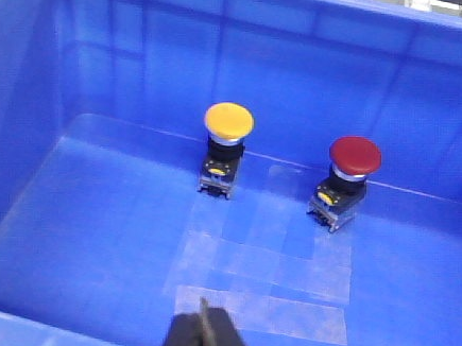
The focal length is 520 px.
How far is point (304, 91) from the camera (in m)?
0.43
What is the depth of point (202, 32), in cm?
41.9
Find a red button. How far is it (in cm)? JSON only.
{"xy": [355, 155], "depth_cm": 39.5}
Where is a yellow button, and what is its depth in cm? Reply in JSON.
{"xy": [228, 121], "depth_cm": 40.6}
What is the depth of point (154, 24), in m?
0.43
